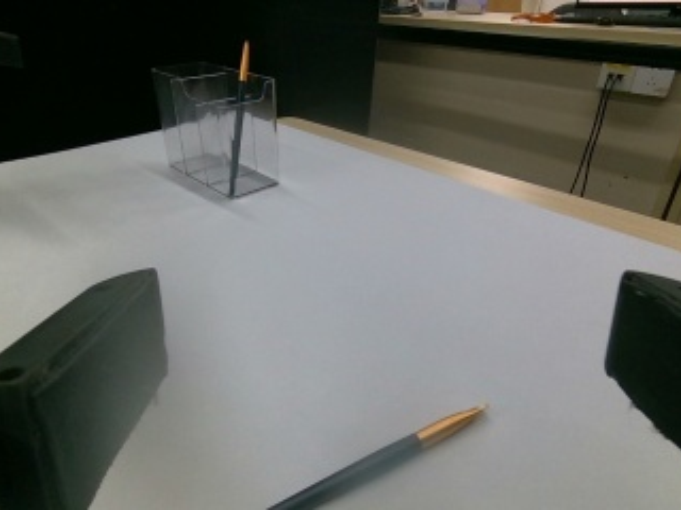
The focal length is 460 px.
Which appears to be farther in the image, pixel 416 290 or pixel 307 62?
pixel 307 62

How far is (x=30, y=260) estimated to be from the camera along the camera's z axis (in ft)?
1.117

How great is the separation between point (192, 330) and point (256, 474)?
108 millimetres

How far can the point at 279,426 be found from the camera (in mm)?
215

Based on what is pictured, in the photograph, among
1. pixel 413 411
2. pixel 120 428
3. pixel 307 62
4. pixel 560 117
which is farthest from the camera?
pixel 560 117

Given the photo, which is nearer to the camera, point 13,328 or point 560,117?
point 13,328

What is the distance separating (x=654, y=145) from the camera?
128.8 centimetres

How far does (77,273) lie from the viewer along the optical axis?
326mm

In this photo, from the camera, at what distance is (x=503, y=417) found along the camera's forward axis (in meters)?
0.219

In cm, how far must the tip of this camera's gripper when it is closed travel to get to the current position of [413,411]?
13.3

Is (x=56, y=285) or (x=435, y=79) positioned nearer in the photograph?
(x=56, y=285)

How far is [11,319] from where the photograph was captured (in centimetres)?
28.1

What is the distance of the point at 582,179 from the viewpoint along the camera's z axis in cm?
144.2

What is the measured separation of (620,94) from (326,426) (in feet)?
4.714

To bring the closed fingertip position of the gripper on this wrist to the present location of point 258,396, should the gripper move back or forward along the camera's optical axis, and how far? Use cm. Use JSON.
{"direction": "forward", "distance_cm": 11.9}

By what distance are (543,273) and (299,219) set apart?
0.654 ft

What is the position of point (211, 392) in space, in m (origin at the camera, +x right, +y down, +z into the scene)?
(-0.065, 0.069, 0.233)

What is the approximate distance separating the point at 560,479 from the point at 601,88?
1.407 metres

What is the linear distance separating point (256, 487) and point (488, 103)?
1582 millimetres

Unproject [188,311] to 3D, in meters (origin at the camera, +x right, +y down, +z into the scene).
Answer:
(-0.095, 0.035, 0.289)

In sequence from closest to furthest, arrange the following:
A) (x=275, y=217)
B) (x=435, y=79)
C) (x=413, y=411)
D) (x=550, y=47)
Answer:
(x=413, y=411), (x=275, y=217), (x=550, y=47), (x=435, y=79)

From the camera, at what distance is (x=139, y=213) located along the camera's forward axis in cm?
40.9

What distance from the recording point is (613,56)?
977 mm

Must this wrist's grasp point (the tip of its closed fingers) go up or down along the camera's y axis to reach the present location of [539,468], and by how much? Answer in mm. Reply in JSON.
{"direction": "down", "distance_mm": 83}

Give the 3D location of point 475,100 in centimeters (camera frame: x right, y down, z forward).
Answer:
(46.3, -52.8, 157.8)

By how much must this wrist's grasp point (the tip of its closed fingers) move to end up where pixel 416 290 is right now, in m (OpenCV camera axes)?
(0.042, 0.015, 0.200)

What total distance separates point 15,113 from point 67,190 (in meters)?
0.401
